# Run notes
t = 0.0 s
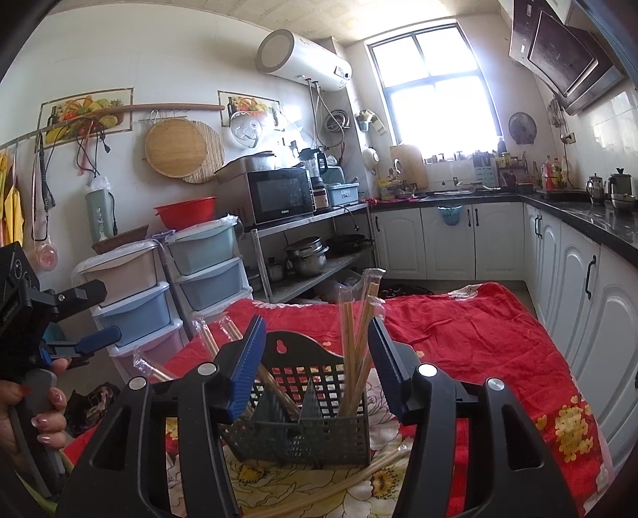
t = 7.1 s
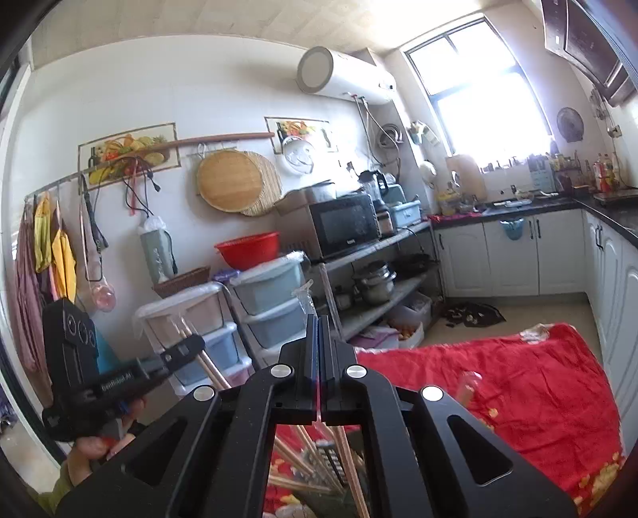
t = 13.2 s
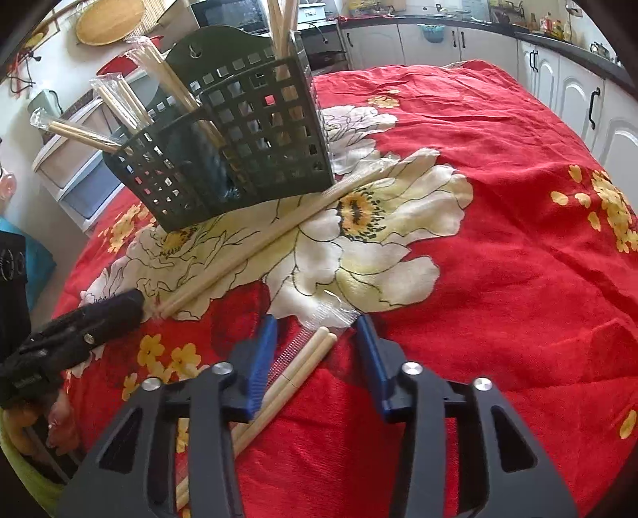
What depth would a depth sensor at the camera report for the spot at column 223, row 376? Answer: Approximately 7.1cm.
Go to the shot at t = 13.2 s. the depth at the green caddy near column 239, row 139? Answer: About 14.0cm.
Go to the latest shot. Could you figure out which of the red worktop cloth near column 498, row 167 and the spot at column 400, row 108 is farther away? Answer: The spot at column 400, row 108 is the more distant one.
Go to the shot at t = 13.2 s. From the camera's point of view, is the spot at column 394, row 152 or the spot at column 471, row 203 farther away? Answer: The spot at column 394, row 152 is the more distant one.
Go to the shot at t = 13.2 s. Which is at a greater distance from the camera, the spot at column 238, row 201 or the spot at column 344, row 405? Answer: I think the spot at column 238, row 201.
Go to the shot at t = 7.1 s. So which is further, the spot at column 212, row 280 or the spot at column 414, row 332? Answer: I think the spot at column 414, row 332.
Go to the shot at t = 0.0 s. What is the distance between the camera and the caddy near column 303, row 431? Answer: 18.9cm, roughly.
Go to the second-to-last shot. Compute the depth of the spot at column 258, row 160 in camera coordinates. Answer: The spot at column 258, row 160 sits about 131.9cm away.
